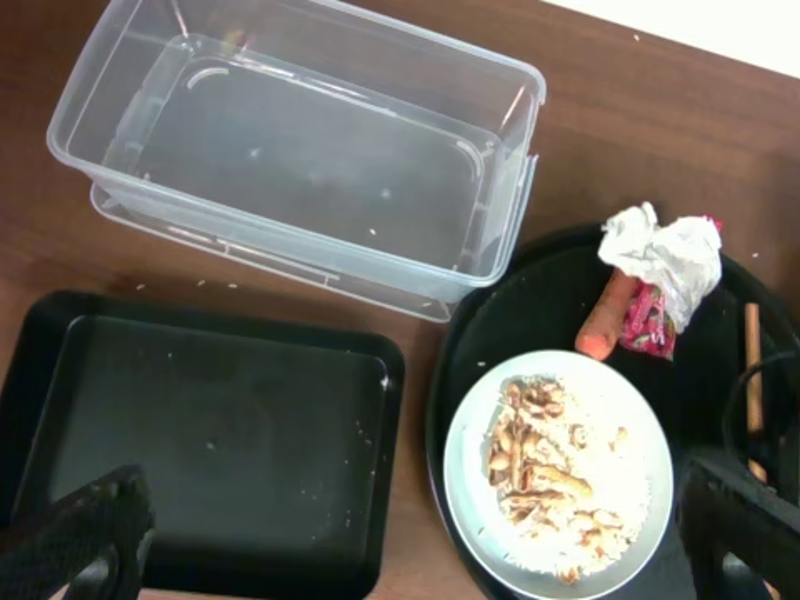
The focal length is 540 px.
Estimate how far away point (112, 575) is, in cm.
8.4
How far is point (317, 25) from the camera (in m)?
0.434
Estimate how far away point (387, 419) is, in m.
0.428
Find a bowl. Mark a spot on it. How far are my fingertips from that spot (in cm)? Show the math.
Where the fingertips would meet: at (414, 492), depth ≈ 9.5 cm
Bowl: at (587, 375), depth ≈ 44.9 cm
Forward = object depth - fingertip depth = 44.9 - 9.5 = 35.4 cm
Right of the fingertips ≈ 14.0 cm
Down from the fingertips ≈ 2.8 cm
Distance = √(forward² + right² + down²) = √(35.4² + 14.0² + 2.8²) = 38.2 cm
